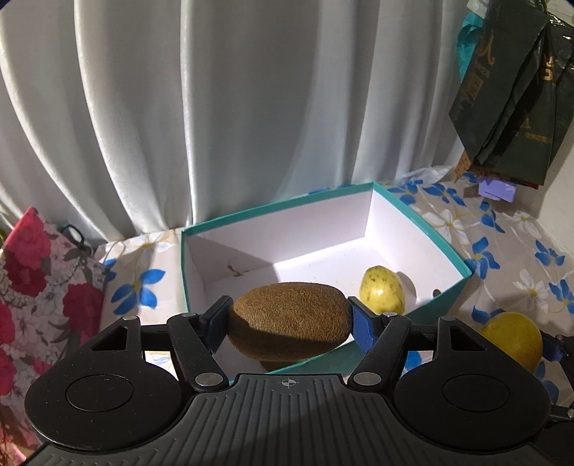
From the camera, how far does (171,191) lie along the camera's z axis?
438mm

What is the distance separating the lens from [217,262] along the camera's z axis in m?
0.37

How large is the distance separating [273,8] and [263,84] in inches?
5.24

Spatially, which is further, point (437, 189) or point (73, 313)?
point (437, 189)

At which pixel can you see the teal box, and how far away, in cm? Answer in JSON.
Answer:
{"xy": [445, 247], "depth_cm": 27.6}

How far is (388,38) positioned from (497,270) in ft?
1.51

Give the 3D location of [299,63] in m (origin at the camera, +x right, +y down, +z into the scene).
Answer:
(0.020, -0.286, 0.378)

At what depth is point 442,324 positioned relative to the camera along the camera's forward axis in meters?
0.08

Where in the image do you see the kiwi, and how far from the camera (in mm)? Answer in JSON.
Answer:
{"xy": [290, 321], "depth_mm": 118}

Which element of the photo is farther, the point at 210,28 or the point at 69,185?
the point at 69,185

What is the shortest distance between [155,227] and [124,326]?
442mm

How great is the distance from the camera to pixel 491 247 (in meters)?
0.39

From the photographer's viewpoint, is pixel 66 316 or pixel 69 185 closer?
pixel 66 316

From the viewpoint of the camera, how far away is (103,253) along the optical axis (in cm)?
44.6

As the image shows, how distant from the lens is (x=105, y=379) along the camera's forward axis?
0.05 m

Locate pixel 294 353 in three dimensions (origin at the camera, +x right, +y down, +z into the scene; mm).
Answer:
(4, 55, 118)

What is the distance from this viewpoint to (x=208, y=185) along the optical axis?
452 mm

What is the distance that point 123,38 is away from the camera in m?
0.24

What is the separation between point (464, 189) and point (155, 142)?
0.68 meters
